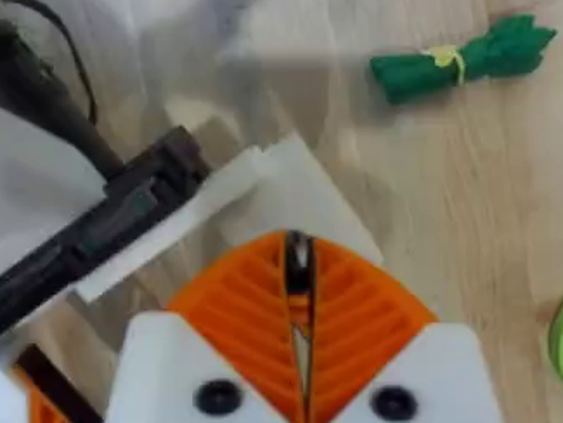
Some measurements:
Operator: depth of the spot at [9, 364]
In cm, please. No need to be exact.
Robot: 23cm
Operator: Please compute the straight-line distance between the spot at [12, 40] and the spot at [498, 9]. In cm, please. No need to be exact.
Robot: 28cm
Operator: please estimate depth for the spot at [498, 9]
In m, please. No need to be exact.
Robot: 0.38m
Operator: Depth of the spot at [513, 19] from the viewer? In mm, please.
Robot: 367mm
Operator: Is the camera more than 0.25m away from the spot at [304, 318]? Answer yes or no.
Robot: no
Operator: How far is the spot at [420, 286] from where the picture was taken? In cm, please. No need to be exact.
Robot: 41cm
